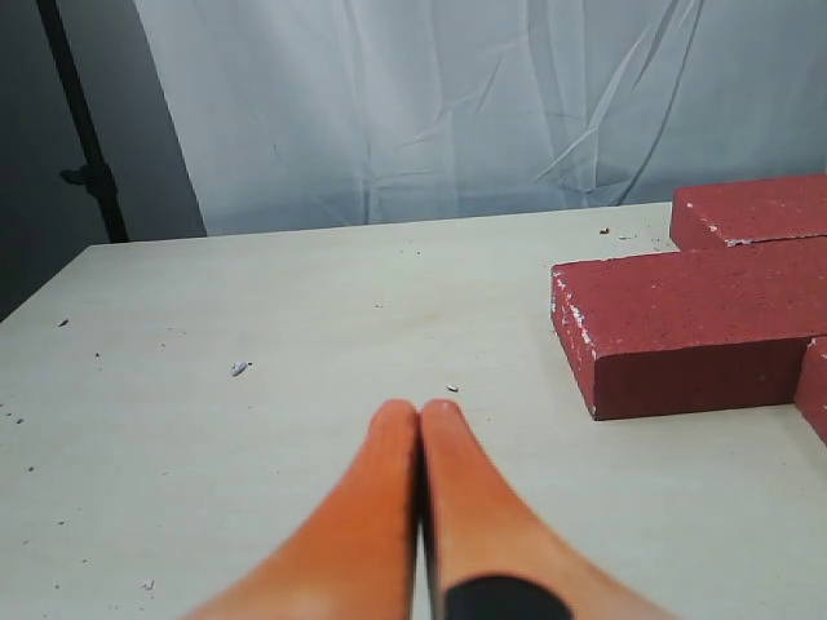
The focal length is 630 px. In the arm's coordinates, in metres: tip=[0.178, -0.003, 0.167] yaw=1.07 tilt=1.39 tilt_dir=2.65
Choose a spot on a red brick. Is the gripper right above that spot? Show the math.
Red brick: at (810, 397)
Spot straight below the gripper: below the picture
Gap right in the picture ~ 0.220 m
Gap up in the picture ~ 0.199 m
Picture right, in the arm's axes = (cos(yaw), sin(yaw)) = (cos(1.07), sin(1.07)) = (0.480, 0.877)
Picture up, in the arm's axes = (-sin(yaw), cos(yaw)) = (-0.877, 0.480)
Move = gap right * picture right + gap up * picture up = 0.220 * (0.480, 0.877) + 0.199 * (-0.877, 0.480) = (-0.069, 0.288) m
Goal = tip + move = (0.178, -0.003) + (-0.069, 0.288) = (0.109, 0.285) m
Distance to move = sqrt((-0.069)**2 + 0.288**2) = 0.296 m
Lined up (within 0.02 m)? 0.296 >= 0.02, so no
